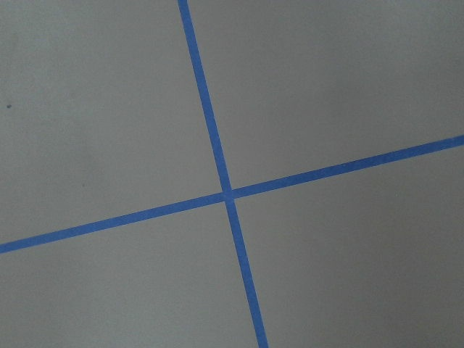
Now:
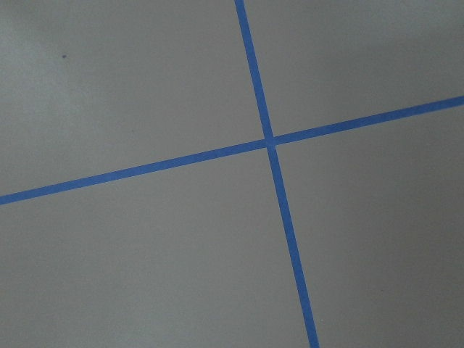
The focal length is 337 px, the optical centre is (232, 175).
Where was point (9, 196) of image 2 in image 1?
out of view
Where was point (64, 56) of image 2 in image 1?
[8, 106]
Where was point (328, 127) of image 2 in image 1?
[288, 178]
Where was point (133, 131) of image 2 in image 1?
[83, 186]
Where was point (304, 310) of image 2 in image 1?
out of view
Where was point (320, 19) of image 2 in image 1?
[278, 62]
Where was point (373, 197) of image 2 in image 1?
[336, 252]
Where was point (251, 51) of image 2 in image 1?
[206, 98]
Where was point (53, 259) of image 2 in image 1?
[6, 321]
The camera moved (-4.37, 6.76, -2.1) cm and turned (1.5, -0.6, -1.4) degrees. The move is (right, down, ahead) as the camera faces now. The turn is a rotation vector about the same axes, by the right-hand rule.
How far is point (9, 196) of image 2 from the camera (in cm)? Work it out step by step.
Match in image 1: out of view, so can't triangulate
Depth ~ 39.5 cm
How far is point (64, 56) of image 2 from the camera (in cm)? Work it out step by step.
Match in image 1: (8, 106)
Lens distortion: small
Without the rotation = (8, 106) rotated by (-1.5, 0.6, 1.4) degrees = (16, 110)
Parallax in y = 110 - 56 = 54 px
Pixels from centre = 110 - 175 = -65 px
Depth = (focal length * move down - pixels from centre * move ahead) / parallax = (337 * 6.76 - (-65) * (-2.1)) / 54 = (2278.12 - 136.5) / 54 = 2141.62 / 54 = 39.7 cm
